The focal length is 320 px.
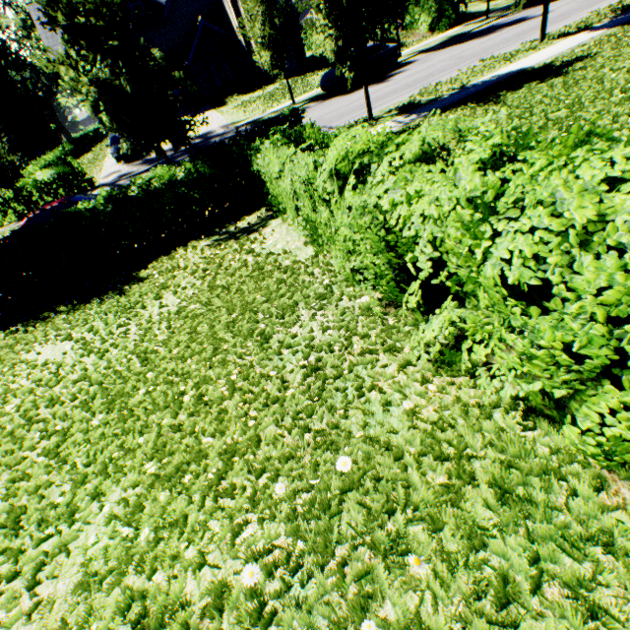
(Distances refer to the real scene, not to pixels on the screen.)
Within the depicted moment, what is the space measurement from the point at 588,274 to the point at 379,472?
4.88 ft

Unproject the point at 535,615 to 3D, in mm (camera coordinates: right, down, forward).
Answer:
(850, 1162, 1217)

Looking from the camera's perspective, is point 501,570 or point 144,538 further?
point 144,538

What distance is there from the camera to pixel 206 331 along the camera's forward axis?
170 inches

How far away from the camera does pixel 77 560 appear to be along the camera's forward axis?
7.38ft

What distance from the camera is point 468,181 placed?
1.90 metres

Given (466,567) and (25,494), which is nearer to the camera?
(466,567)

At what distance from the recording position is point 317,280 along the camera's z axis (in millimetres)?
4504

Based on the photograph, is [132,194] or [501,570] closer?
[501,570]

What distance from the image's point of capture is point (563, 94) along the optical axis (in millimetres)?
7387

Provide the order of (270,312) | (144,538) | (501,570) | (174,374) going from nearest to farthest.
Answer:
(501,570), (144,538), (174,374), (270,312)

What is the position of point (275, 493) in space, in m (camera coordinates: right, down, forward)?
(-0.27, 1.22, 2.14)

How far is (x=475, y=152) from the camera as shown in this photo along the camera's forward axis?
7.45ft

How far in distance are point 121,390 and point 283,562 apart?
10.0 ft

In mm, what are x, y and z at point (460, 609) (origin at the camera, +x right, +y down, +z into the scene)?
(588, 1194, 1275)

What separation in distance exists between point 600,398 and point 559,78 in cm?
1153

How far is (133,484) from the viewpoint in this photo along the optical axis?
8.64 ft

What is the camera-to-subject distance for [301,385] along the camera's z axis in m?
2.93

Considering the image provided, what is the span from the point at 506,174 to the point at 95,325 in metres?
6.63

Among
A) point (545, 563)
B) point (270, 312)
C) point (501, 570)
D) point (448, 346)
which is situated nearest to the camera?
point (501, 570)

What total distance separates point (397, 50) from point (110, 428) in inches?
956

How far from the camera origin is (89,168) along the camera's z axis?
999 inches

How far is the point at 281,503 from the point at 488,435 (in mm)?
1416
